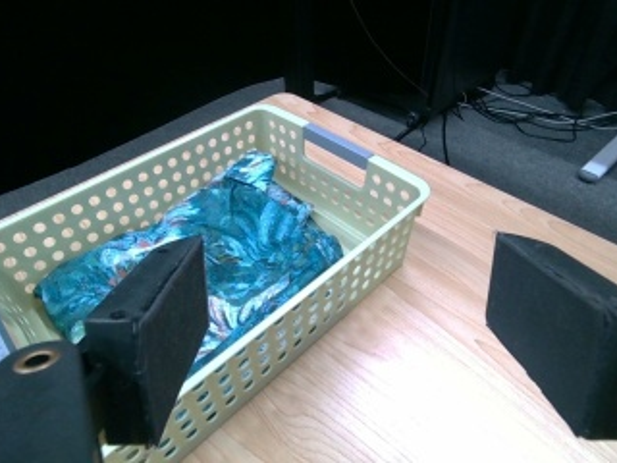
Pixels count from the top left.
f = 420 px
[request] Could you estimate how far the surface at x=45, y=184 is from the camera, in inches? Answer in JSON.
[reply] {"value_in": 58}
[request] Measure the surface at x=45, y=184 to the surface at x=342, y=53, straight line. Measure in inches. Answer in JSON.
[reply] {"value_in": 51}
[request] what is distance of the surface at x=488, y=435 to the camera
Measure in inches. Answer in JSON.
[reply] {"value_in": 11}
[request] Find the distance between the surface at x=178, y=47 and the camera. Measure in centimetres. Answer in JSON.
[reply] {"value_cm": 158}
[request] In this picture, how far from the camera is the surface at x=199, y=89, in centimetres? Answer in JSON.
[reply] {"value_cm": 174}
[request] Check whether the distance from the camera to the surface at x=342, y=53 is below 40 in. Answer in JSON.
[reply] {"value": false}
